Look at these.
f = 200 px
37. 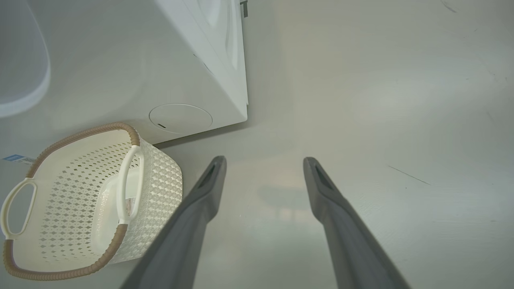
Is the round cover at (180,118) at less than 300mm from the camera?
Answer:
no
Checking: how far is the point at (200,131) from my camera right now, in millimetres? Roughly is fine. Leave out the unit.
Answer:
435
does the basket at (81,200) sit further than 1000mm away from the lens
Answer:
no
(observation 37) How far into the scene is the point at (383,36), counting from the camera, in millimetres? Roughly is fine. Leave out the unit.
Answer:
427
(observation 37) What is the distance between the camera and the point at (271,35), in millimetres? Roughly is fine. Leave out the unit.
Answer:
534
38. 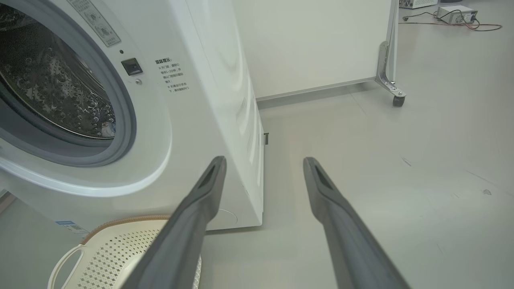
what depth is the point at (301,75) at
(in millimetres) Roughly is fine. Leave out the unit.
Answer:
937
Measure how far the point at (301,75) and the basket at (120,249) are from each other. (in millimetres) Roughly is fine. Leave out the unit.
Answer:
967
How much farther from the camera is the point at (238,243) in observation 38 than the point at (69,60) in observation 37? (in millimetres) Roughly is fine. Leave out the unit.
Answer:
317
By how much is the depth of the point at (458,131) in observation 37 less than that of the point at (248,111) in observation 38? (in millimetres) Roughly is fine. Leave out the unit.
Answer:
248
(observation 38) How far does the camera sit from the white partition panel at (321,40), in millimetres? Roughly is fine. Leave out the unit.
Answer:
842
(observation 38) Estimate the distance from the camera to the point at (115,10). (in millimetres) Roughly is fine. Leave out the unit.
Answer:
226
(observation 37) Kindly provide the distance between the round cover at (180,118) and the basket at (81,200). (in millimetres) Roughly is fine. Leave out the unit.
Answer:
328
